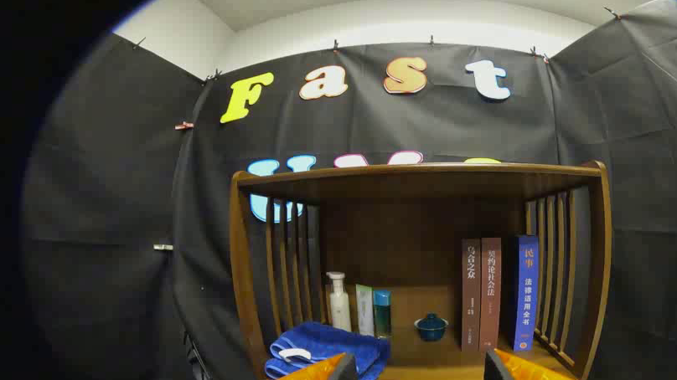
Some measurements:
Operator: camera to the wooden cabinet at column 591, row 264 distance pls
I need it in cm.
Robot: 25.2
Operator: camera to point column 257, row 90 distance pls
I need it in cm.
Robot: 132.8
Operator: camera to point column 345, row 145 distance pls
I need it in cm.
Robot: 113.6
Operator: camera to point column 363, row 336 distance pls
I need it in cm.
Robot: 43.7
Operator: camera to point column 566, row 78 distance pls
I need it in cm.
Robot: 88.3
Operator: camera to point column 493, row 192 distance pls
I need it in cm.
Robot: 47.5
